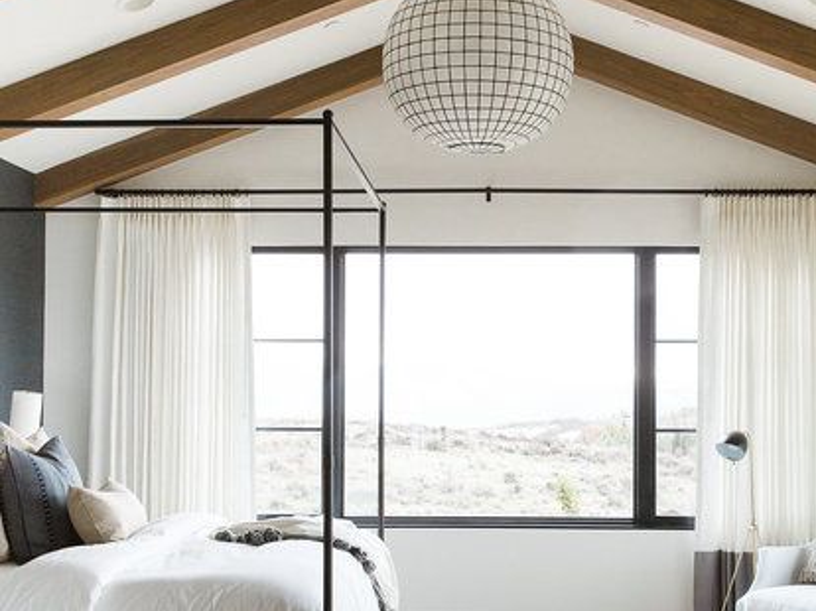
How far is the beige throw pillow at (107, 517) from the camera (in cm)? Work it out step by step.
Edges: (68, 513), (146, 513)
Physical span ≈ 26.1 cm
Apparent span = 146 − 68 = 78 px
Focal length ≈ 1210 px
Distance from the camera = focal length × physical span / apparent span = 1210 × 26.1 / 78 = 404.9 cm
